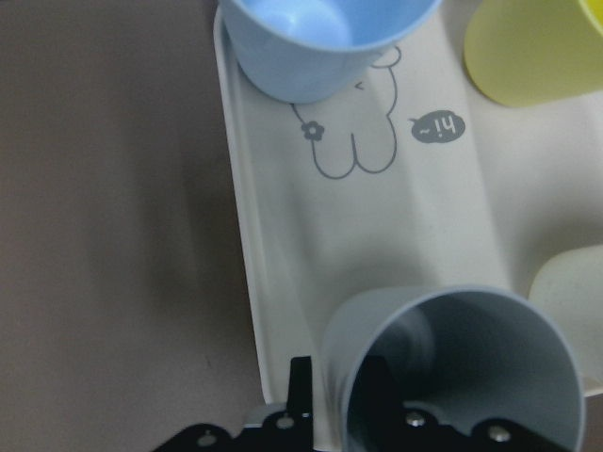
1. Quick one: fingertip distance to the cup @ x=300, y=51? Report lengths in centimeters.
11.4 centimeters
